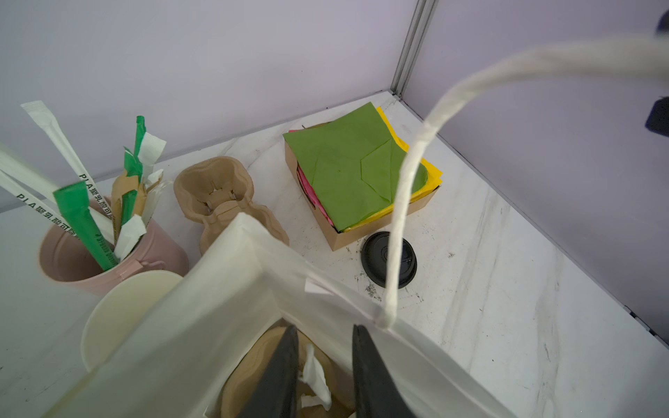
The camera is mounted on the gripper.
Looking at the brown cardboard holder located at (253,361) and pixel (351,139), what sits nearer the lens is the brown cardboard holder located at (253,361).
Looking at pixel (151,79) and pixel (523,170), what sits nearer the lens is pixel (151,79).
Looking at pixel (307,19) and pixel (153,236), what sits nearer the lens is pixel (153,236).
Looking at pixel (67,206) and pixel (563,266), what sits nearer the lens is pixel (67,206).
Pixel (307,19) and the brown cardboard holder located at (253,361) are 51 centimeters apart.
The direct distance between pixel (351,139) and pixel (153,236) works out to 34 centimeters.
